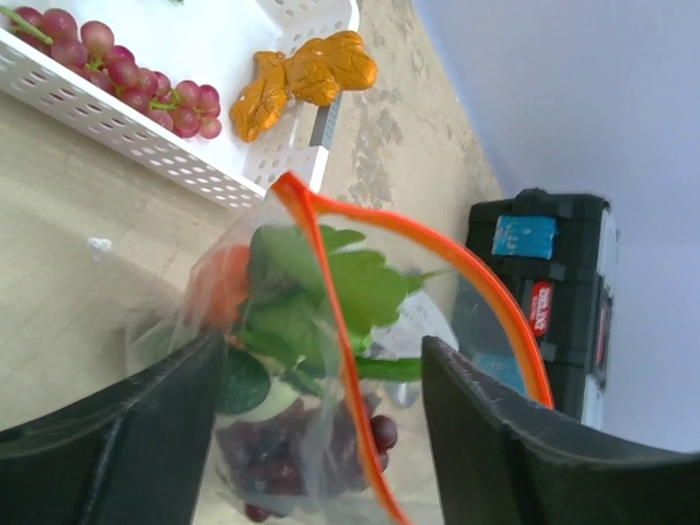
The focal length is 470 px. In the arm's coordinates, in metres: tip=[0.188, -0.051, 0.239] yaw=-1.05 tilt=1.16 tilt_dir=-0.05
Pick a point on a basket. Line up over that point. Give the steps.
Basket: at (218, 30)
Going straight down, the gripper lands at: (39, 310)
Error right in the picture ≈ 0.122 m
Error up in the picture ≈ 0.230 m
Picture right, in the arm's axes = (cos(yaw), sin(yaw)) = (cos(-1.05), sin(-1.05)) = (0.498, -0.867)
Picture up, in the arm's axes = (-sin(yaw), cos(yaw)) = (0.867, 0.498)
Move = error right · picture right + error up · picture up = 0.122 · (0.498, -0.867) + 0.230 · (0.867, 0.498) = (0.260, 0.009) m
Target = tip + move = (0.188, -0.051) + (0.260, 0.009) = (0.448, -0.042) m
Length of the move = √(0.260² + 0.009²) = 0.260 m
Lined up to begin with (within 0.02 m)? 0.260 ≥ 0.02, so no
